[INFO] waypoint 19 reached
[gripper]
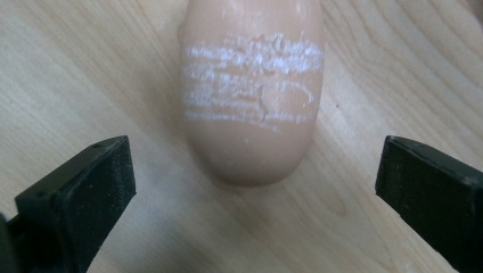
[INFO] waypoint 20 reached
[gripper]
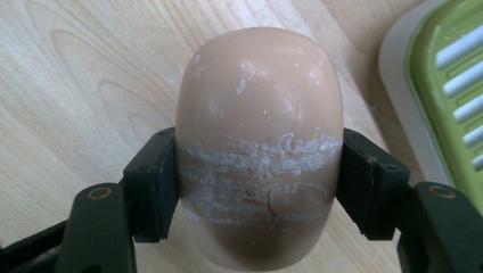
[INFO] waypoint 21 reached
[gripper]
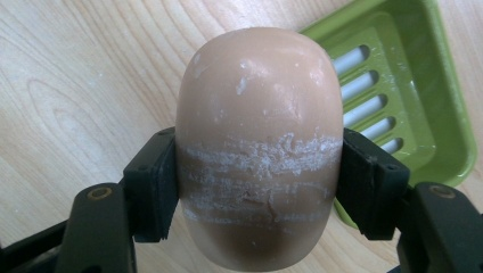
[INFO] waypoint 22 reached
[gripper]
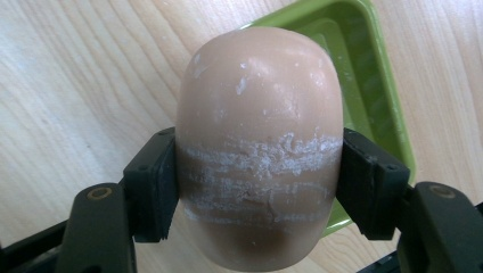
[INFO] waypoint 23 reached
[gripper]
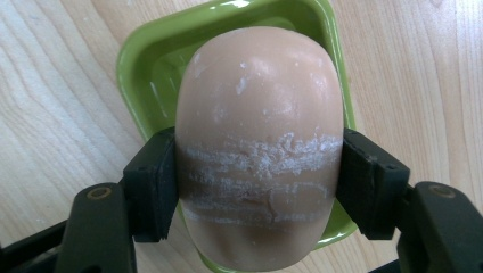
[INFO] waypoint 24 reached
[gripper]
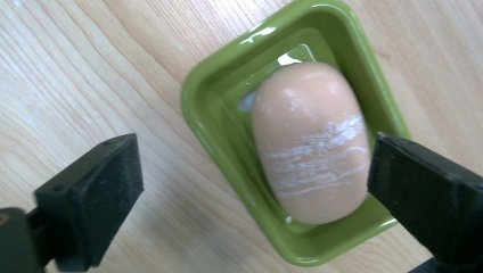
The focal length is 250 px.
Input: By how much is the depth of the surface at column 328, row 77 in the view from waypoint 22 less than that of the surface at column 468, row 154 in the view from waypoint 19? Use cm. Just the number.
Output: 5.2
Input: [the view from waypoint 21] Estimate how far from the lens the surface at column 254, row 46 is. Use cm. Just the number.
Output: 7.2
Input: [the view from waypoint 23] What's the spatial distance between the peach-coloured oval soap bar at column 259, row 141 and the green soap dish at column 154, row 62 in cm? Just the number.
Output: 7.3
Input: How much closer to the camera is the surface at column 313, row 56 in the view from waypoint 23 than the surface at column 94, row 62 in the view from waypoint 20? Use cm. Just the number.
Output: 4.8
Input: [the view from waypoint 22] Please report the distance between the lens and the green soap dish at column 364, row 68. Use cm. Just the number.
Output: 14.1
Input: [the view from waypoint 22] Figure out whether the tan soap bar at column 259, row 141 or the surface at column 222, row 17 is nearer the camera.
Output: tan soap bar at column 259, row 141
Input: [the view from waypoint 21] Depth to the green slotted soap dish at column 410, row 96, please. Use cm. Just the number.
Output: 16.2
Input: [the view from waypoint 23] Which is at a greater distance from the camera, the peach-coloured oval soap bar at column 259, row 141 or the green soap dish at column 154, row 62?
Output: green soap dish
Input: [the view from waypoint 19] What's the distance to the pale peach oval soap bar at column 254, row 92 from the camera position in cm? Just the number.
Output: 9.1
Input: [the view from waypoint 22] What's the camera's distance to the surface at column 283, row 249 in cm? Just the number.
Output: 8.5
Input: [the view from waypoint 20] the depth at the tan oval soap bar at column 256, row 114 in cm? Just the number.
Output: 7.1
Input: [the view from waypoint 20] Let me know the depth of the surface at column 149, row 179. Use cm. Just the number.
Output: 6.8
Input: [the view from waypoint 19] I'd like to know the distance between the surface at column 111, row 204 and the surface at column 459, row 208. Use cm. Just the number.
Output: 9.4
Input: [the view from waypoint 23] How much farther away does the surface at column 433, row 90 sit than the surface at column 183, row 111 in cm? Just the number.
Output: 7.0
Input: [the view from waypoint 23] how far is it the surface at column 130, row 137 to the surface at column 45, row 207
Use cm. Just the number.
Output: 6.6
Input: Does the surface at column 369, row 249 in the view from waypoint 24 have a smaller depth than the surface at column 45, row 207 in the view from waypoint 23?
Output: no
